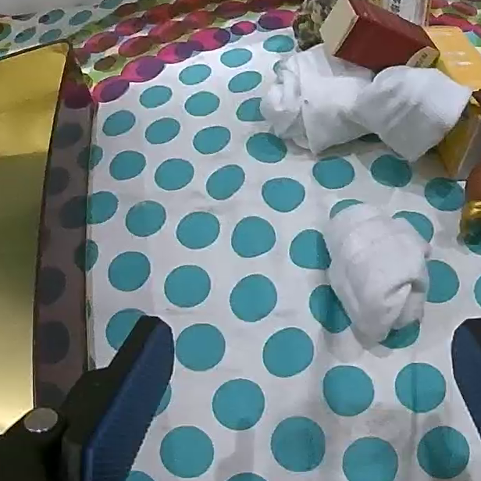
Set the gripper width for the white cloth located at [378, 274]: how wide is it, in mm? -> 47 millimetres
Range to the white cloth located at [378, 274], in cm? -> 19.4 centimetres
